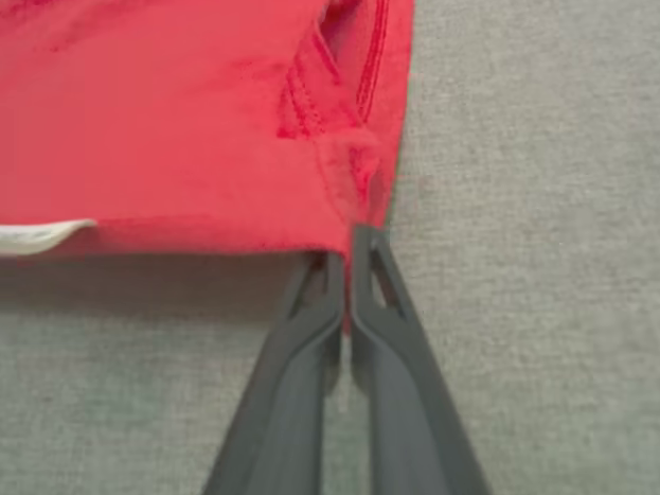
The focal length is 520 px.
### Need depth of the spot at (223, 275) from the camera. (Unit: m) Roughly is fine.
0.15 meters

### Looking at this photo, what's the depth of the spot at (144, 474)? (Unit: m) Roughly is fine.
0.12 meters

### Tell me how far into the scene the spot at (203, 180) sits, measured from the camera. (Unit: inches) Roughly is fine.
6 inches

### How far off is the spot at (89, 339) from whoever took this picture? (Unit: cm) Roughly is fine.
14 centimeters

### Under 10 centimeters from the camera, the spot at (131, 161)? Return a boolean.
False

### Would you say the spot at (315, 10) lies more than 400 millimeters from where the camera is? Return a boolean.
False

